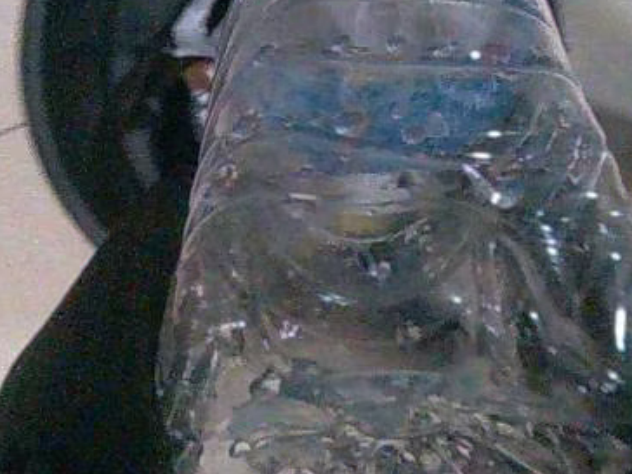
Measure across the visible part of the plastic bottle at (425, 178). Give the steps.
Real size ~ 4.6 cm
Edge pixels: (206, 135), (630, 219)
Size in the image = sqrt((630 - 206)**2 + (219 - 135)**2) = 432 px
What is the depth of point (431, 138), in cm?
7.4
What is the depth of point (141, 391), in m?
0.064
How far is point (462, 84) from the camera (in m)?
0.078
